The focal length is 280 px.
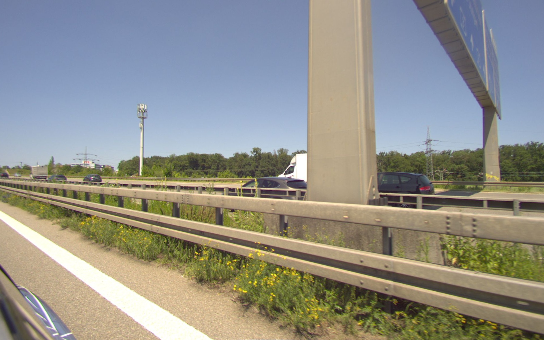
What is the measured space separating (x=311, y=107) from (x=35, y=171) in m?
81.4

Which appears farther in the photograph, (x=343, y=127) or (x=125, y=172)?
(x=125, y=172)

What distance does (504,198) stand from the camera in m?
4.43

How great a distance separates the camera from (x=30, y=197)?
1226cm

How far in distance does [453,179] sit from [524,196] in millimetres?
21297

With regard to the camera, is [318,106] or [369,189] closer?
[369,189]

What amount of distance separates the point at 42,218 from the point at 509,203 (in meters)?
12.3

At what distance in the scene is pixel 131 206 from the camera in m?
9.51

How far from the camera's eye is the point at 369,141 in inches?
163

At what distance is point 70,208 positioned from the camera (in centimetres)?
852

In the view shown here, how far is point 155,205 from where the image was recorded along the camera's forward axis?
970 cm

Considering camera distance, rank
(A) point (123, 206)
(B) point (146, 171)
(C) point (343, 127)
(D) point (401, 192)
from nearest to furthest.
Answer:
(C) point (343, 127) < (A) point (123, 206) < (D) point (401, 192) < (B) point (146, 171)

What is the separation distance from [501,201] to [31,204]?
1528cm

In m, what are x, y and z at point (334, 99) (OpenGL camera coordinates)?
(1.06, 1.08, -4.50)

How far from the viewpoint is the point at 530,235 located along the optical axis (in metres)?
2.01

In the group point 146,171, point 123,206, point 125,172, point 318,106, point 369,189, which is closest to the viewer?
point 369,189

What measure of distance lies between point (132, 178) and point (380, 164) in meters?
53.2

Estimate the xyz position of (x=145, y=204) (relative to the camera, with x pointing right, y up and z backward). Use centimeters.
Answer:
(-407, -114, -940)

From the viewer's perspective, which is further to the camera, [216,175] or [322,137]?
[216,175]

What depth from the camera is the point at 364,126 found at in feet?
13.7

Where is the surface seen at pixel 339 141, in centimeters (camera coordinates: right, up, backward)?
(112, 42, -443)

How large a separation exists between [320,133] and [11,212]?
1292 centimetres

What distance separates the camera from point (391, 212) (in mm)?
2621
